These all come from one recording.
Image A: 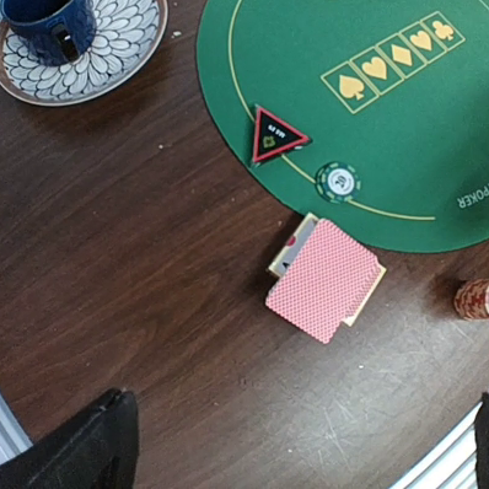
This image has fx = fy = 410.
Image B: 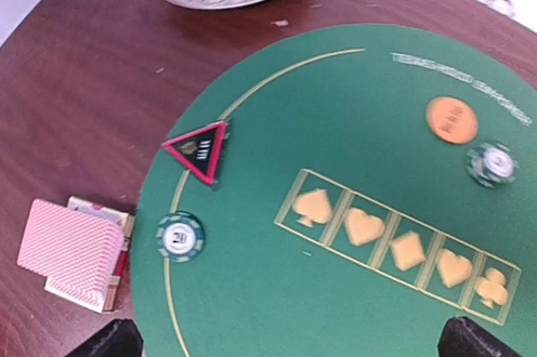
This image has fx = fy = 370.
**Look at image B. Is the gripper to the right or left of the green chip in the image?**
right

